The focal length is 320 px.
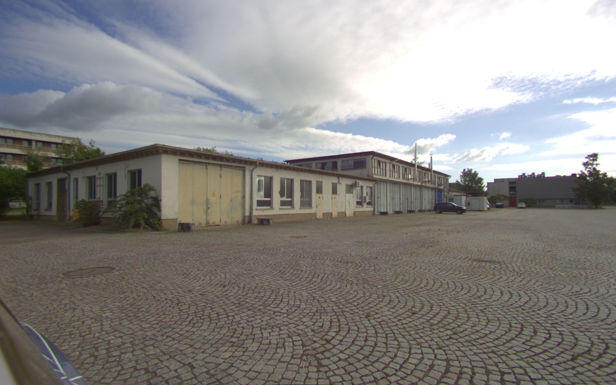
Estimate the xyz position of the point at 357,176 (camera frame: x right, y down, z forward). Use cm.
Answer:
(560, -145, 3277)

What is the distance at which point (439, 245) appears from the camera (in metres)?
10.6

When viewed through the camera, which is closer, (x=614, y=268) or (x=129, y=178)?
(x=614, y=268)

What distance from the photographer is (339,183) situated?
3085 centimetres

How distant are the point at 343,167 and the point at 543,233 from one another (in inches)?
1019

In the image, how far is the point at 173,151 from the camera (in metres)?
16.4

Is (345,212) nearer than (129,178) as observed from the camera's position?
No

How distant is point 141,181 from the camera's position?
17.4 meters

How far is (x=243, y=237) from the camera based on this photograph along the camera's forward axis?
533 inches

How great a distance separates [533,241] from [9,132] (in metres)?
84.5

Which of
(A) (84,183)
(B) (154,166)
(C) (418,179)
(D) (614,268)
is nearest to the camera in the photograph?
(D) (614,268)

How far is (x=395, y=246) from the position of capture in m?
10.4

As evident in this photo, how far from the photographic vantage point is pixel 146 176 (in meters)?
17.2

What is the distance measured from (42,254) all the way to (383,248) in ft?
33.3

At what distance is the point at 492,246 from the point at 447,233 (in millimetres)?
5176

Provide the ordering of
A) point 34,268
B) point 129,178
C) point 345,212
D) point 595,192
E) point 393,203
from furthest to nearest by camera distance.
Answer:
1. point 595,192
2. point 393,203
3. point 345,212
4. point 129,178
5. point 34,268

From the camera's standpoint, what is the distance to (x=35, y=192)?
94.7 ft

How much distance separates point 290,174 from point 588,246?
707 inches

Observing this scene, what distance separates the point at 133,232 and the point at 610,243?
19180 millimetres

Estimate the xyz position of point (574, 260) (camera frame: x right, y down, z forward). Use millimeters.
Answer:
(6461, 1586, 7618)

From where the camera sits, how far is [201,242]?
37.8 ft

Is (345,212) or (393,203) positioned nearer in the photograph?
(345,212)

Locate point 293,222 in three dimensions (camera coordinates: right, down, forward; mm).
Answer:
(-690, 2220, 23592)
